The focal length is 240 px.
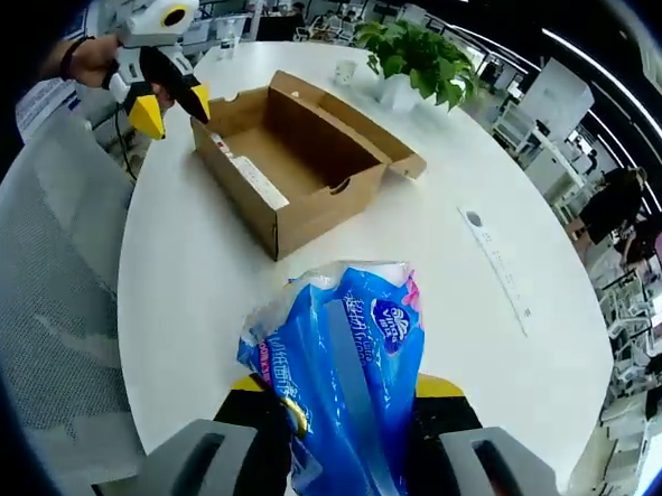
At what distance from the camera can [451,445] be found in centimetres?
4.2

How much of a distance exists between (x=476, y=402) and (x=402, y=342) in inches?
10.72

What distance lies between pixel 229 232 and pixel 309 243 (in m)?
0.106

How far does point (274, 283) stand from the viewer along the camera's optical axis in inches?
10.23

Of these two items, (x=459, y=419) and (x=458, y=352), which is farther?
(x=458, y=352)

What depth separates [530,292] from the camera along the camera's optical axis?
0.341 m

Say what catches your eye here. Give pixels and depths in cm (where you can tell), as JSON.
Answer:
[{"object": "white power strip", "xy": [496, 268], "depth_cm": 35.1}, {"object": "potted plant", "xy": [417, 58]}, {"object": "tissue pack", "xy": [337, 394], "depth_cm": 6.5}, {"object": "white table", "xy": [203, 277], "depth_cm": 24.4}, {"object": "cardboard shoe box", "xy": [298, 159], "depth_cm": 37.9}]

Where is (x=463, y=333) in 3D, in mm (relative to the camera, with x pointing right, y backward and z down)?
(178, -270, 114)

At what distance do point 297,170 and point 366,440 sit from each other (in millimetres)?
364

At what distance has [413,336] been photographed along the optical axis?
79mm

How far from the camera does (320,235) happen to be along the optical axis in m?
0.308

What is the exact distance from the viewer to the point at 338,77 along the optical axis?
0.638 m

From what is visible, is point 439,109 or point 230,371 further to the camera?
point 439,109

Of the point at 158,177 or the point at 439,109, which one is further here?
the point at 439,109

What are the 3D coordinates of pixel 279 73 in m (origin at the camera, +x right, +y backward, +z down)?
(-0.103, -0.351, -0.330)

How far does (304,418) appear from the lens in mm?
62

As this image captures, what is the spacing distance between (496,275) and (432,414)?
381 mm

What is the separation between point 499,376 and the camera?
0.788ft
